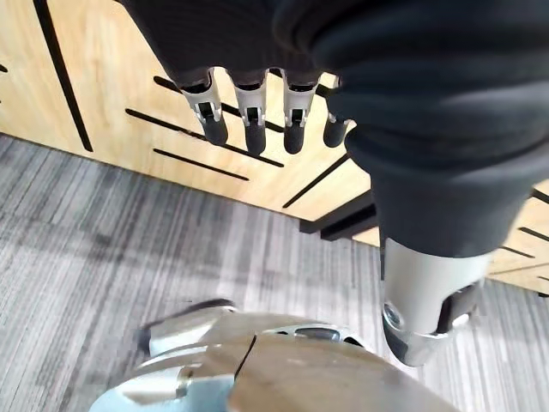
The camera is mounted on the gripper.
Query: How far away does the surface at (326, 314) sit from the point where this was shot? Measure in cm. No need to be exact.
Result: 76
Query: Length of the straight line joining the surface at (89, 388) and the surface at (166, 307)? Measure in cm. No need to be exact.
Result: 18
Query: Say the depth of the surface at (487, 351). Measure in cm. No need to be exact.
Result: 105
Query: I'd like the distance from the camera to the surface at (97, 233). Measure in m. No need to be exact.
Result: 0.57
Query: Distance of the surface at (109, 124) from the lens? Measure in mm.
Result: 505
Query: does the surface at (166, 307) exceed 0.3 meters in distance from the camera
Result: yep
